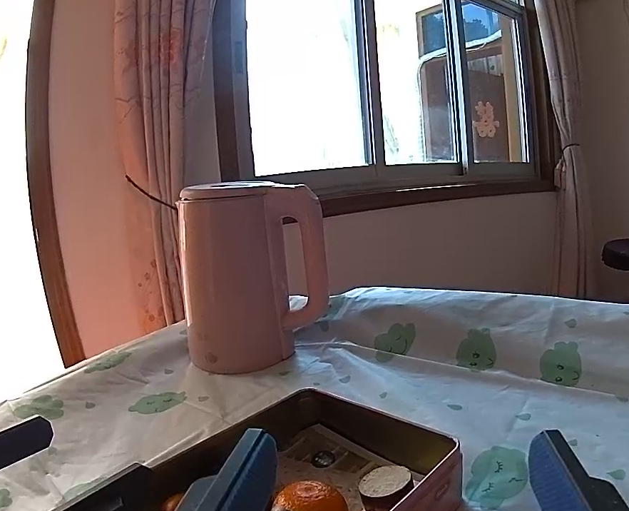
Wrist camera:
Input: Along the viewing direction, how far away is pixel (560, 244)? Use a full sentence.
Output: Along the camera's viewing axis, pixel (560, 244) is 2.145 metres out.
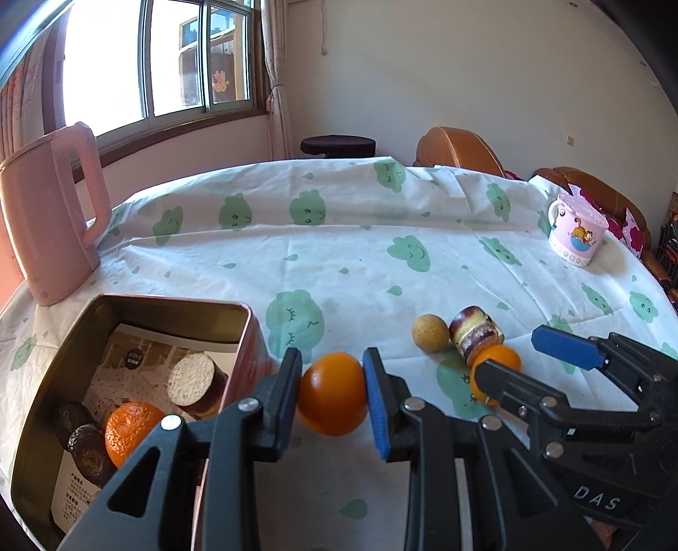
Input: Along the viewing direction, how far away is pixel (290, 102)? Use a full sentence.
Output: Along the camera's viewing axis, pixel (290, 102) is 1.943 metres out.
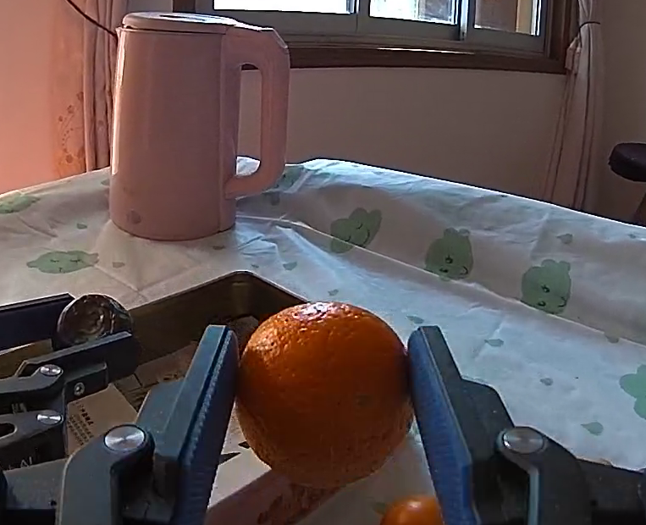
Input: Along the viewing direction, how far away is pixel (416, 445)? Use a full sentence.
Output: Along the camera's viewing axis, pixel (416, 445) is 0.274 metres out.
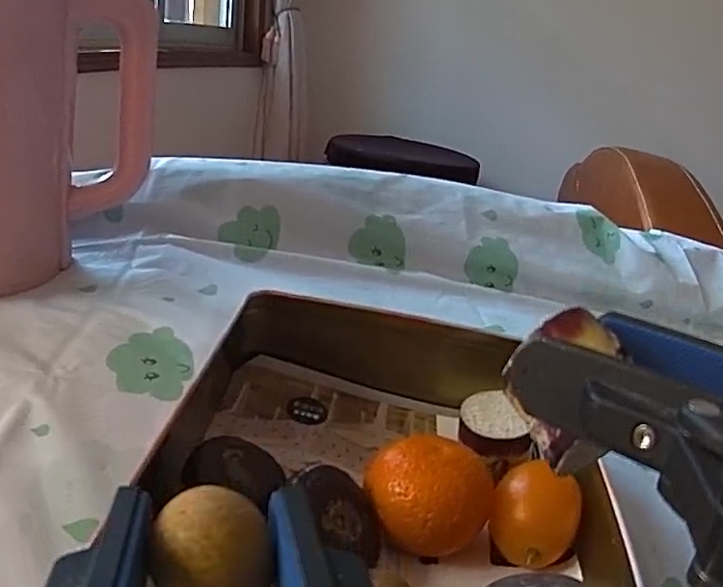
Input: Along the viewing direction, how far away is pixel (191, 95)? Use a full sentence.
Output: Along the camera's viewing axis, pixel (191, 95) is 1.876 metres out.
